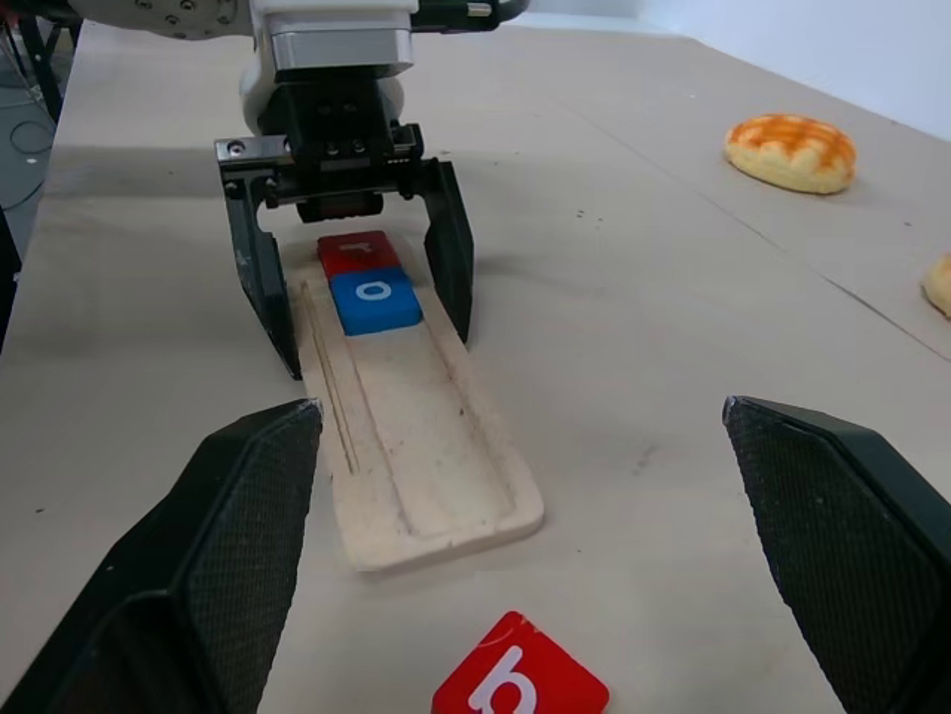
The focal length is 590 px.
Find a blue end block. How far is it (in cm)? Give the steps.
Position in the image: (375, 301)
Edges: (338, 306), (413, 294)
Span in the image = sqrt((413 - 338)^2 + (306 - 294)^2) = 76 px
Actual span: about 3.0 cm
Distance = focal length * actual span / span in the image = 590 * 3.0 / 76 = 23.3 cm
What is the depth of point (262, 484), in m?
0.07
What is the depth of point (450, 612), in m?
0.15
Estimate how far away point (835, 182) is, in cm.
44.5
